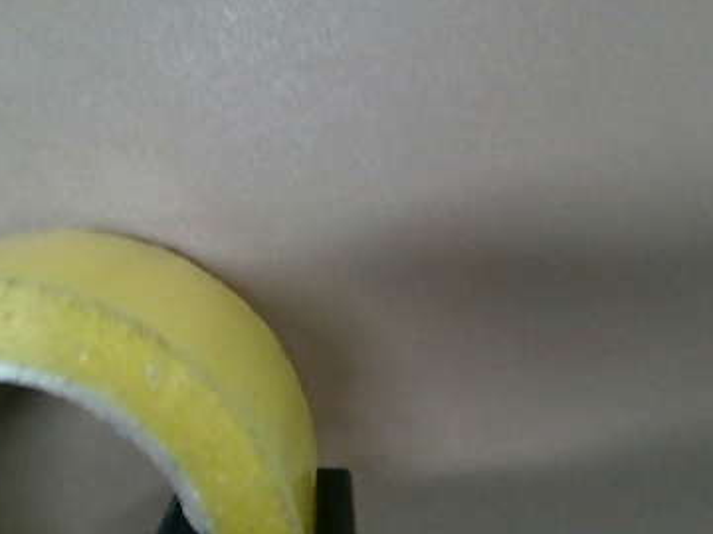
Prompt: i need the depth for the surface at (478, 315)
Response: Around 171 mm.

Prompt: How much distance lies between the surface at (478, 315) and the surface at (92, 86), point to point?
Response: Around 102 mm.

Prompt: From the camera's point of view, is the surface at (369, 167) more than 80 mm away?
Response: Yes

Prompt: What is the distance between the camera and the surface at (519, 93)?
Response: Close to 162 mm.

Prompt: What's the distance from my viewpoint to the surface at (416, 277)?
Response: Estimated at 171 mm.

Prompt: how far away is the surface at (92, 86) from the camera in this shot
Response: Estimated at 172 mm.

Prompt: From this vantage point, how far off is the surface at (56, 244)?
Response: Depth: 157 mm.

